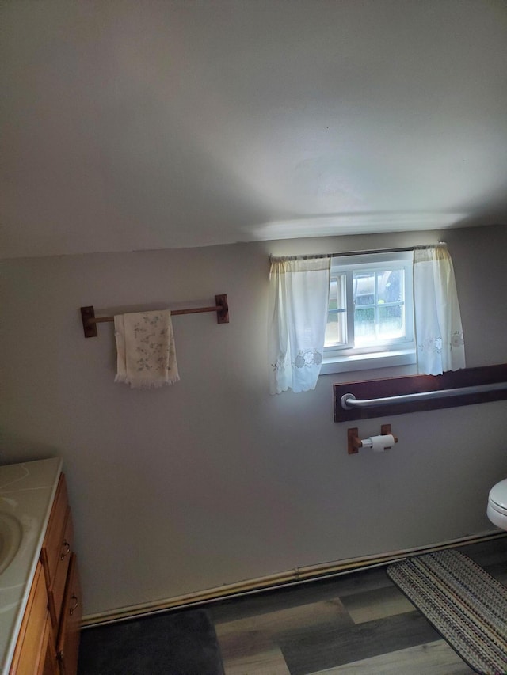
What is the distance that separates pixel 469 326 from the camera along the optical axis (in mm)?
2221

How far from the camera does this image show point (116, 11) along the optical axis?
96 centimetres

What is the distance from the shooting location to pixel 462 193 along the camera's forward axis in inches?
72.1

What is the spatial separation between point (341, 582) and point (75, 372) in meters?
1.60

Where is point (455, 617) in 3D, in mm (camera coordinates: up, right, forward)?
(-1200, 863, 1921)

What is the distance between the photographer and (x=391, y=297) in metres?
2.20

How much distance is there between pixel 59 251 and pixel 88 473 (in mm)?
929

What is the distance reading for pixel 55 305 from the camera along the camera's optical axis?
5.85 ft

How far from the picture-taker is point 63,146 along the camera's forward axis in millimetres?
1258

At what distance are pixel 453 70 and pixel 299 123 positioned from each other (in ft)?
1.41

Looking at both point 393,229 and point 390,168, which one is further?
point 393,229

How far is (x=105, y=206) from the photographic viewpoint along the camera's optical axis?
1523 millimetres

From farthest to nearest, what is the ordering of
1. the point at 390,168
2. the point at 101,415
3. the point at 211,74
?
the point at 101,415 → the point at 390,168 → the point at 211,74

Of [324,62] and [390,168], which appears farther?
[390,168]

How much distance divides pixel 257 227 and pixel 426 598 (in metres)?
1.81

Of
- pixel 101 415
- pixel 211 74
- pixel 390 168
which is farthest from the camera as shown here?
pixel 101 415

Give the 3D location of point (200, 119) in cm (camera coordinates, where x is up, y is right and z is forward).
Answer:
(61, -15, 125)

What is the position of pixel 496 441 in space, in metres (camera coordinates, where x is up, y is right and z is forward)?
(-0.55, 1.27, 2.35)

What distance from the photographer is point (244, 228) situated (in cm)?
181

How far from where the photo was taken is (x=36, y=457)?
72.6 inches

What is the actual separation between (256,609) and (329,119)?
79.6 inches

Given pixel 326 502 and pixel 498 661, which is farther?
pixel 326 502

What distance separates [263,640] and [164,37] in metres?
2.14
